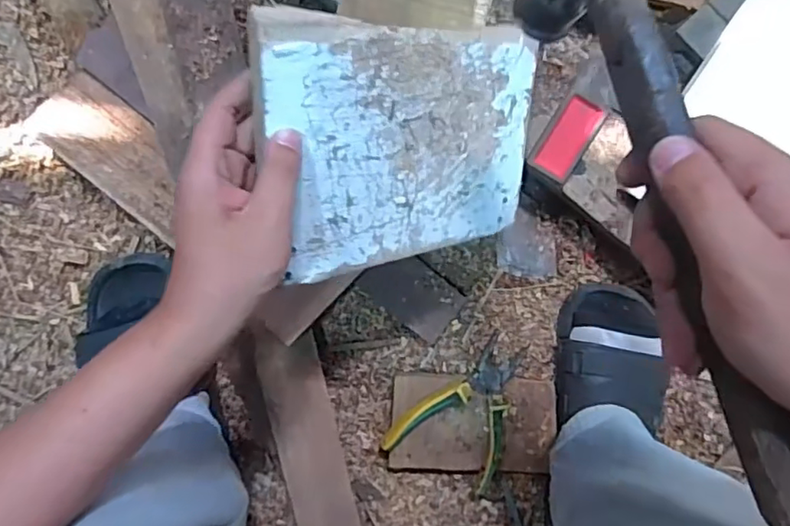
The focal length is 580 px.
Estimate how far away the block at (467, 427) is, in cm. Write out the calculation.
Opposite edges: (391, 422), (554, 428)
Real span parallel to the image plane ≈ 17.3 cm
Apparent span = sqrt((554 - 391)^2 + (428 - 422)^2) = 163 px
Depth = focal length * real span / apparent span = 580 * 17.3 / 163 = 61.6 cm
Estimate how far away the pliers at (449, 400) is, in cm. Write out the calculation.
Opposite edges: (379, 452), (520, 355)
Real span parallel to the image plane ≈ 17.8 cm
Apparent span = sqrt((520 - 379)^2 + (452 - 355)^2) = 171 px
Depth = focal length * real span / apparent span = 580 * 17.8 / 171 = 60.4 cm
